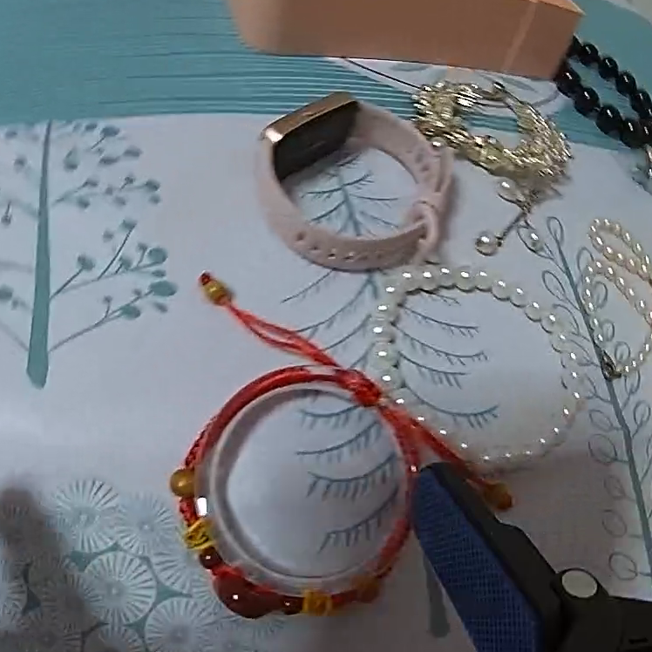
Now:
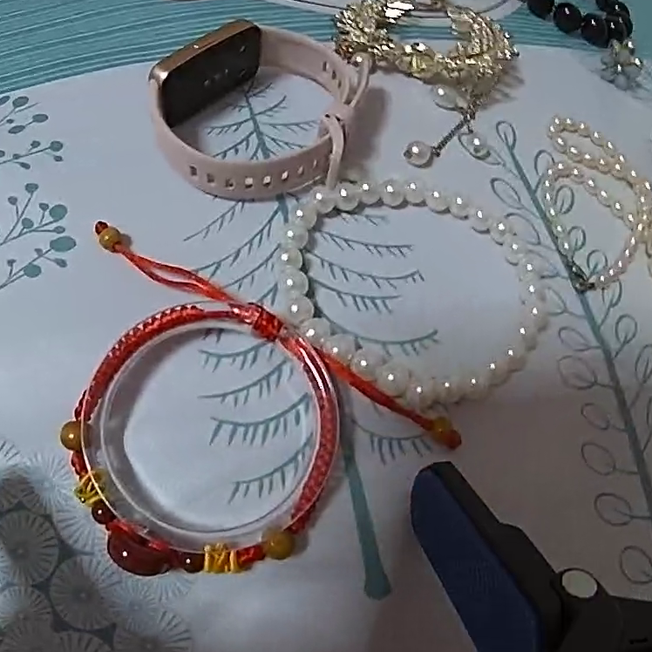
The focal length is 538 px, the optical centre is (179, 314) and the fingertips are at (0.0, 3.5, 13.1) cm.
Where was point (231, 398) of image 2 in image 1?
[325, 456]
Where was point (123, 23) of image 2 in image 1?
[209, 67]
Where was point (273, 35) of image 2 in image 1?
[369, 111]
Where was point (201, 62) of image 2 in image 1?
[308, 129]
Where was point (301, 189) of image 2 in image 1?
[388, 265]
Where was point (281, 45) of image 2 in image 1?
[376, 122]
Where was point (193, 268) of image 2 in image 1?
[295, 330]
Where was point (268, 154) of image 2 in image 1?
[359, 227]
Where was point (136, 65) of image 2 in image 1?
[226, 115]
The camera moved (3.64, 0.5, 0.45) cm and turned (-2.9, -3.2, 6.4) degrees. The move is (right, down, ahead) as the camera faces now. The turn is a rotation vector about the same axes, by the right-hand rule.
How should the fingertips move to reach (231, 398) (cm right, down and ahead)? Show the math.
In image 1: (325, 456)
Lens distortion: small
Without the rotation = (325, 456) rotated by (2.9, 3.2, -6.4) degrees = (369, 411)
Shift in x = 369 - 231 = 138 px
Pixels from centre = 369 - 179 = 190 px
Depth = (focal length * move right - pixels from centre * move ahead) / shift = (538 * 3.64 - 190 * 0.45) / 138 = (1958.32 - 85.5) / 138 = 1872.82 / 138 = 13.6 cm
Right of the camera = (x - centre x) * depth / focal length = (231 - 179) * 13.6 / 538 = 1.3 cm
Down from the camera = (y - centre y) * depth / focal length = (398 - 314) * 13.6 / 538 = 2.1 cm
From the fingertips = (right, down, depth) - fingertips = (1.3, 2.1, 13.6) - (0.0, 3.5, 13.1) = (1.3, -1.4, 0.5) cm
Between the fingers? maybe
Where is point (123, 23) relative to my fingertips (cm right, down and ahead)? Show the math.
In image 1: (209, 67)
Lens distortion: too large to triangulate
Estimated depth ~ 20.0 cm
Right of the camera ~ -2.4 cm
Down from the camera ~ -12.2 cm
From the fingertips = (right, down, depth) - fingertips = (-2.4, -12.2, 20.0) - (0.0, 3.5, 13.1) = (-2.4, -15.7, 6.9) cm
Between the fingers? no
